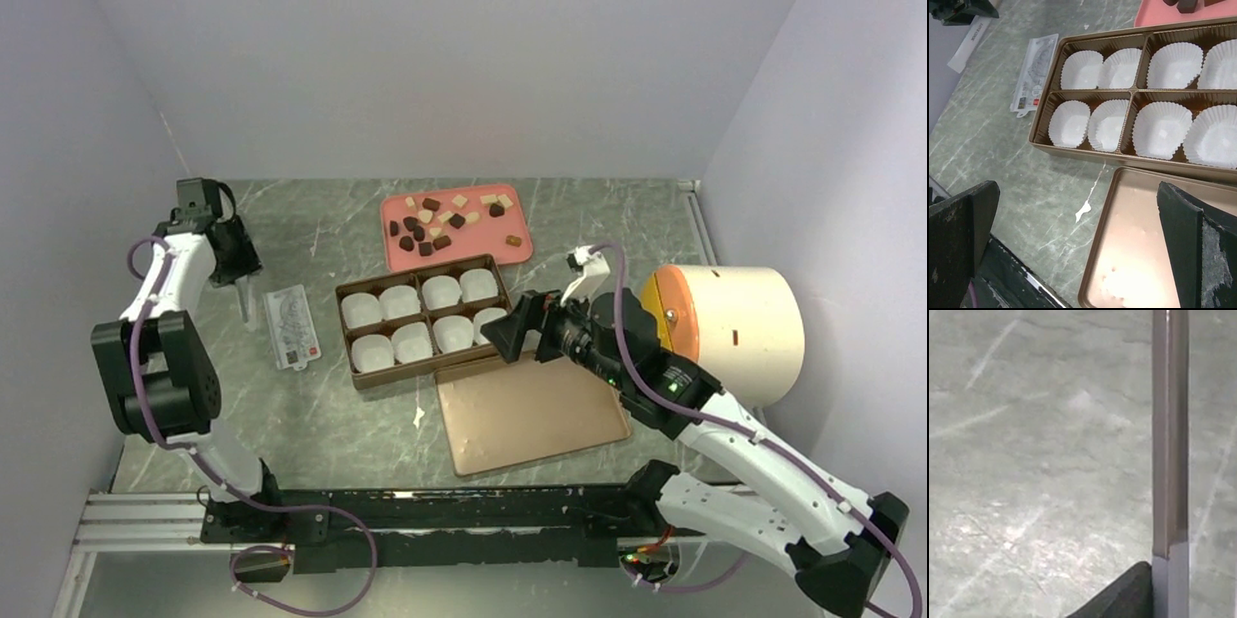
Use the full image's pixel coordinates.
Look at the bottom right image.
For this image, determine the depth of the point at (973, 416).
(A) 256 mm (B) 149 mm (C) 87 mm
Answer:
(A)
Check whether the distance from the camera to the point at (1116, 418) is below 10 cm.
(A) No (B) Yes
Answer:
(A)
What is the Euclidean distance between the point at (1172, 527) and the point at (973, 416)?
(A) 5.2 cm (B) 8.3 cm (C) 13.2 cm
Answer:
(C)
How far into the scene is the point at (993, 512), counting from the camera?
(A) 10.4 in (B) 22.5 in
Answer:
(A)
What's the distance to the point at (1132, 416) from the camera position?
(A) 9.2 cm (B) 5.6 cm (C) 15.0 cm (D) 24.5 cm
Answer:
(D)
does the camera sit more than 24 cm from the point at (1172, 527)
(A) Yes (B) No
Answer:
(B)
